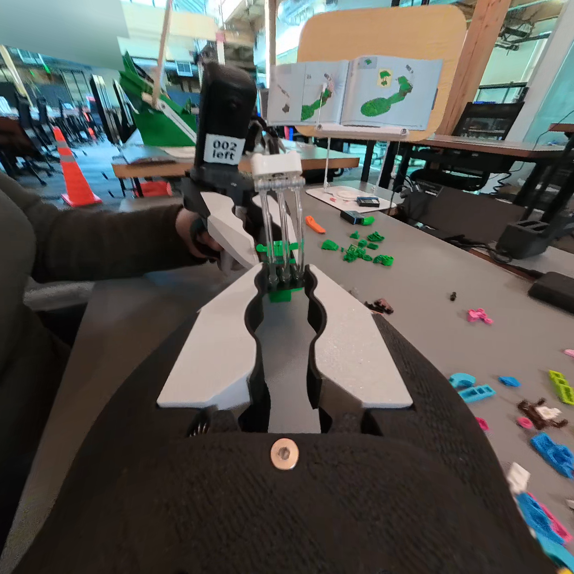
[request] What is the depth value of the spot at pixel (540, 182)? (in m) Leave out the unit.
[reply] 1.443
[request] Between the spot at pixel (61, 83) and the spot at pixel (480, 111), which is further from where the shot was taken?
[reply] spot at pixel (61, 83)
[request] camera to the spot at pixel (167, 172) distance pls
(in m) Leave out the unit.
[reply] 0.628
